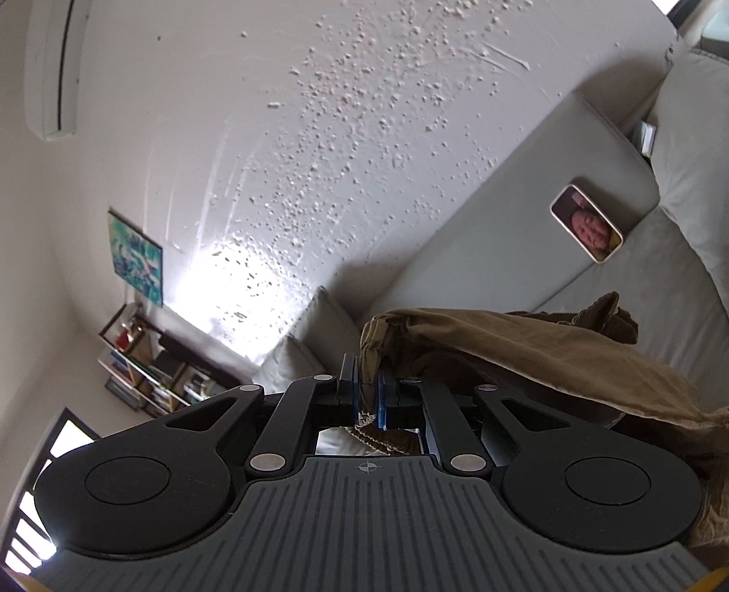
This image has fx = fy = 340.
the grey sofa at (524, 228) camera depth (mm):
655
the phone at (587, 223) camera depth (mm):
555
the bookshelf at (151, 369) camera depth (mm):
1885
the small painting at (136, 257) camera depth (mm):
1389
